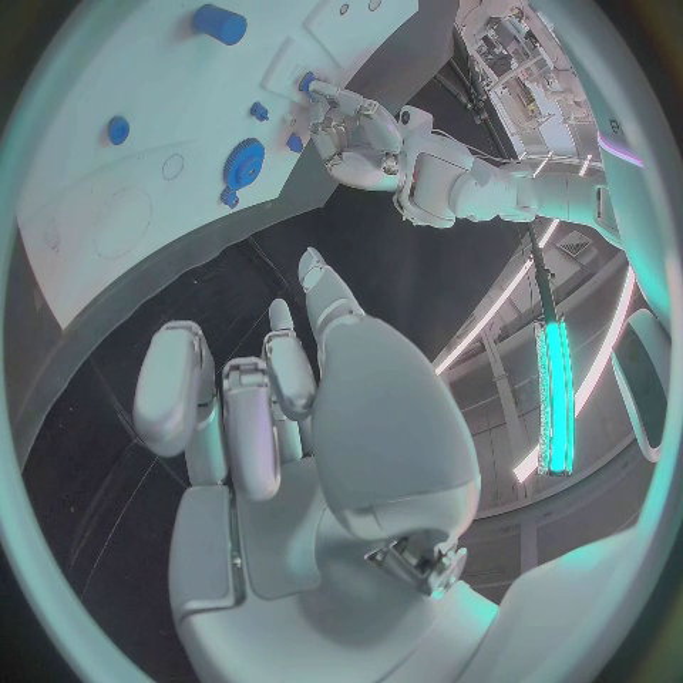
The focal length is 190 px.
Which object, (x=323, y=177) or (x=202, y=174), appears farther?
(x=323, y=177)

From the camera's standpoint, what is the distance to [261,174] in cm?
25.2

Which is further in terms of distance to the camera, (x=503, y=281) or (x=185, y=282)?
(x=503, y=281)

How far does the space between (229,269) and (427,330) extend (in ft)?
3.96

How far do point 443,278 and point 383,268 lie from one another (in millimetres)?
405

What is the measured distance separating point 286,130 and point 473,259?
128.5cm

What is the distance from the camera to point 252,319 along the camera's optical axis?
0.85 m

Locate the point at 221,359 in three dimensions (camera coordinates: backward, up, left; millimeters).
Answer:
(-731, -60, 481)

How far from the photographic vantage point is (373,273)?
3.503ft

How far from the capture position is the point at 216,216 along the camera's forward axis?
0.774 ft

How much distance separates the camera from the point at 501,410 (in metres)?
2.13

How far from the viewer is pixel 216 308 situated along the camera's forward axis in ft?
2.41

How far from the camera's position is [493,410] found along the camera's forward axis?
2.24 metres

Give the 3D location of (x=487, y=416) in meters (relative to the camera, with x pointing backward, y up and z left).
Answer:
(-2.287, -0.908, -2.314)

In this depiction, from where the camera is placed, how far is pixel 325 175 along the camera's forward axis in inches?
19.47

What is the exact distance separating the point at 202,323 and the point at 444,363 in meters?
2.61
